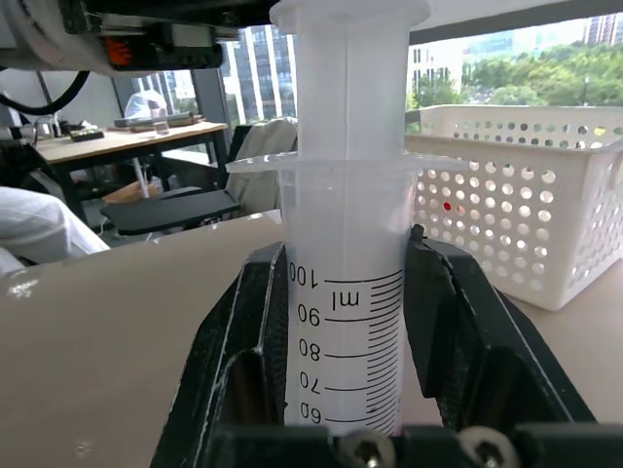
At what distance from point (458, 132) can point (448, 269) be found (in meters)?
0.45

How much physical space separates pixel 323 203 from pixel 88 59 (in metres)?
0.14

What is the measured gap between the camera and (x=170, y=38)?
14.4cm

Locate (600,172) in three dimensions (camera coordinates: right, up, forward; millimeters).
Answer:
(182, 39, 236)

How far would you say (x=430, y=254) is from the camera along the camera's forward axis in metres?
0.08

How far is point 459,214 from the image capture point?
32.7 cm

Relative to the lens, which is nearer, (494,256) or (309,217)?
(309,217)

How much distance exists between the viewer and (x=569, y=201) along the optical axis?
24.8 centimetres

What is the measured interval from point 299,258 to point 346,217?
0.02 m

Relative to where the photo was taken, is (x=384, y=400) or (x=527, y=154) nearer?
(x=384, y=400)

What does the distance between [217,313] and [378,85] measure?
0.06m

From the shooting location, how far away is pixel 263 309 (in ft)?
0.22

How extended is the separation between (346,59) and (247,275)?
0.160ft

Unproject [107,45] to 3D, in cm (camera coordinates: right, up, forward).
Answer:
(-8.1, 7.8, 15.5)

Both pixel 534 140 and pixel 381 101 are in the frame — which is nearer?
pixel 381 101

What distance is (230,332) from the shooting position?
6.5 cm

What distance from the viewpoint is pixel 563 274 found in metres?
0.28

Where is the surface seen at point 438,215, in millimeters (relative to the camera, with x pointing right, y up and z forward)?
(120, 17, 348)

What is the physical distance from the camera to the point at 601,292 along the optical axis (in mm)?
320

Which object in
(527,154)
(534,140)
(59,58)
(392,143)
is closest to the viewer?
(392,143)

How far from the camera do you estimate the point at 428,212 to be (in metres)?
0.35

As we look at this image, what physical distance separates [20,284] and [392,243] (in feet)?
1.81

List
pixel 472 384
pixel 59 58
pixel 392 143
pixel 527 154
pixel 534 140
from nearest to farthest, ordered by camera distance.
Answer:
pixel 472 384 → pixel 392 143 → pixel 59 58 → pixel 527 154 → pixel 534 140
